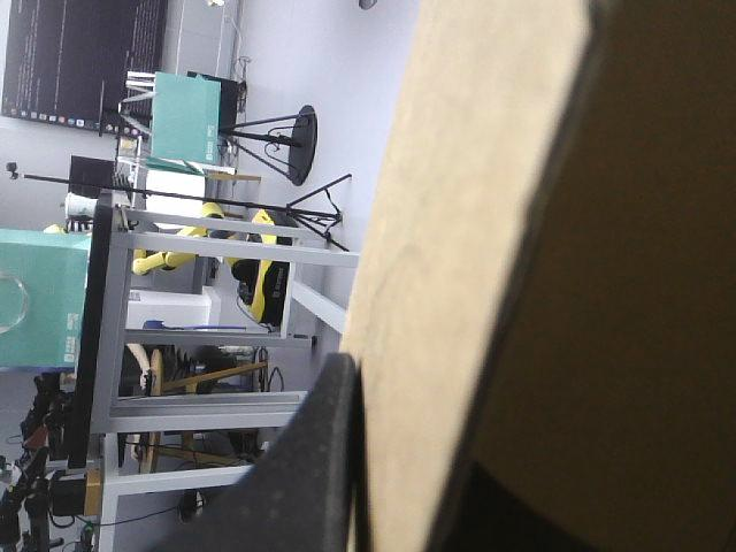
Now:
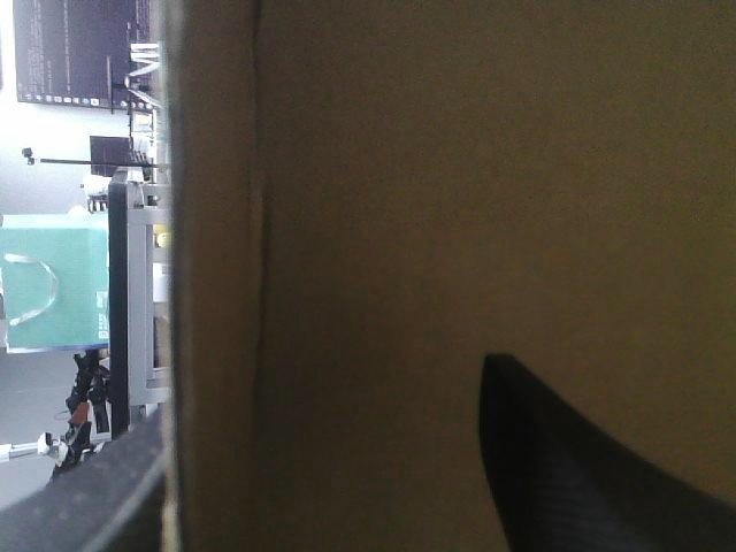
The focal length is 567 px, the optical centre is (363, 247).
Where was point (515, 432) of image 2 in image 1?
on the gripper
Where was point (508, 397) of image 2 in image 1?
on the gripper
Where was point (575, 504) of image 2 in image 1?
on the gripper
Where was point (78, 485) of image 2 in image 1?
on the gripper
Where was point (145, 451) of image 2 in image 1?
on the gripper
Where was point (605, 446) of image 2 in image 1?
on the gripper
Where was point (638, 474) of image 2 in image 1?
on the gripper
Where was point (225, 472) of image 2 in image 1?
on the gripper
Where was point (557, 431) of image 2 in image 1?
on the gripper
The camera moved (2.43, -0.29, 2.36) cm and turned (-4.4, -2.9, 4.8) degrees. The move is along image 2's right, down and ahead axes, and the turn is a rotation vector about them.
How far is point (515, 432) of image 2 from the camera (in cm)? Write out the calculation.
Match in image 1: it moves with the camera, so can't triangulate
Estimated depth ≈ 9.7 cm
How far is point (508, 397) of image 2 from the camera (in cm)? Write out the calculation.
Match in image 1: it moves with the camera, so can't triangulate
Estimated depth ≈ 10.0 cm
